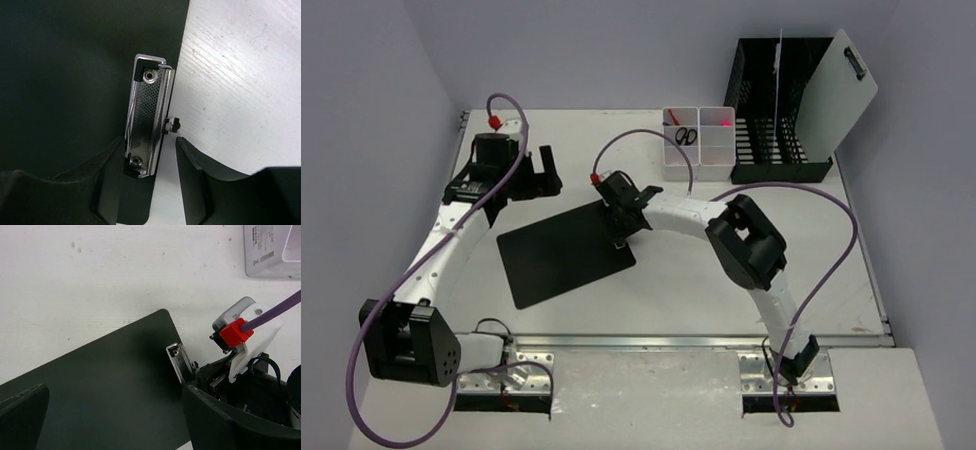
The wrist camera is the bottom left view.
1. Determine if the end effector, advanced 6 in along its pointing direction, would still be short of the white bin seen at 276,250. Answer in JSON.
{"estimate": true}
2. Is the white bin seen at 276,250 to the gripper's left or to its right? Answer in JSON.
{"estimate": "right"}
